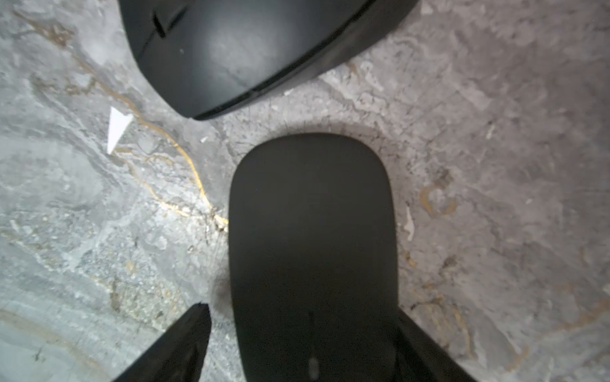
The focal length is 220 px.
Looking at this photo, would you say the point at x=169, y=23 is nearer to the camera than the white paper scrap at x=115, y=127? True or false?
True
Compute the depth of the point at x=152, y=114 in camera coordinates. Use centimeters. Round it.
Its depth is about 9 centimeters.
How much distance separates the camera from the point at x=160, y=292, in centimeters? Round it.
Around 10 centimeters.
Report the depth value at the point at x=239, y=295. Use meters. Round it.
Its depth is about 0.08 meters.
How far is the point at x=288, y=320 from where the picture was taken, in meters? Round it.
I'd say 0.08 meters.
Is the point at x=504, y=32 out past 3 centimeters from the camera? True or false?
True
